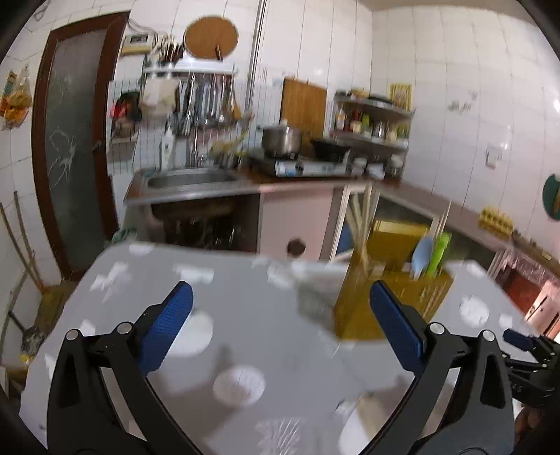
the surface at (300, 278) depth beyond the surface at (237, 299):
63 millimeters
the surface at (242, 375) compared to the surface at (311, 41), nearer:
the surface at (242, 375)
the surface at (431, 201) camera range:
1238 millimeters
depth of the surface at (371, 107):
1626 millimeters
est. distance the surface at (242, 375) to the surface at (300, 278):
221 millimeters
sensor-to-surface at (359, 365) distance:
239 millimeters
